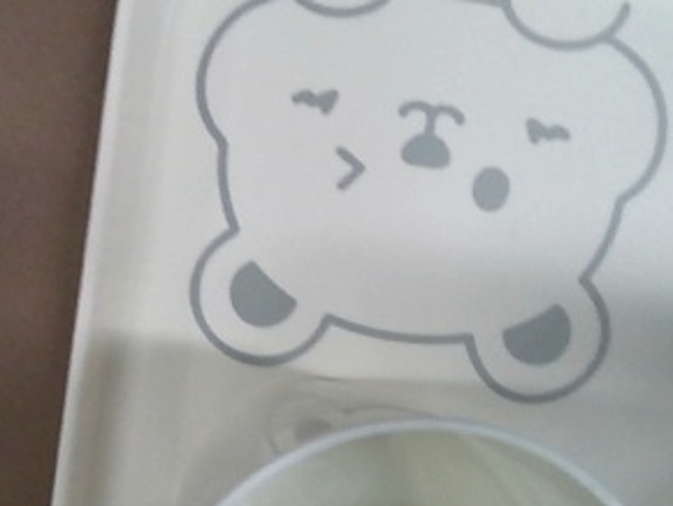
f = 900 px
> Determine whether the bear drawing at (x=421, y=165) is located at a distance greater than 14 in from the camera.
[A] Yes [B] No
[B]
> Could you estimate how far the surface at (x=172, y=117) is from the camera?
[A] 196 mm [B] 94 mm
[A]
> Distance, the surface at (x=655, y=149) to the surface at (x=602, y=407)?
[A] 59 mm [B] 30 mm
[A]
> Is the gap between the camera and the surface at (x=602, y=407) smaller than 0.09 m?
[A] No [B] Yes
[A]
